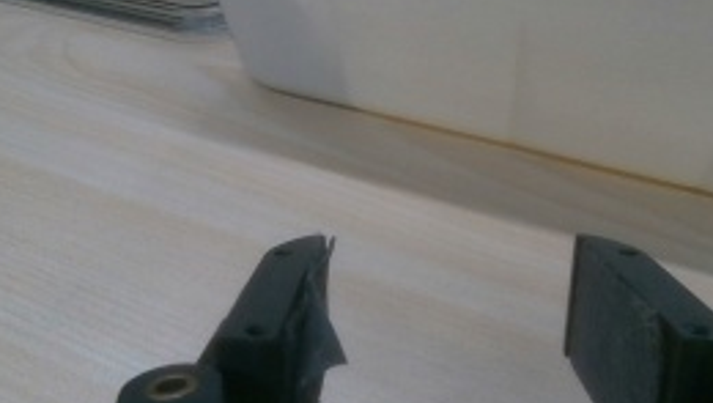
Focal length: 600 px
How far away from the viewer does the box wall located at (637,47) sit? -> 145 mm
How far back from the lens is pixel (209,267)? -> 174 mm
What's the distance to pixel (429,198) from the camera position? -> 184 mm
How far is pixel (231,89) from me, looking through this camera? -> 233 mm
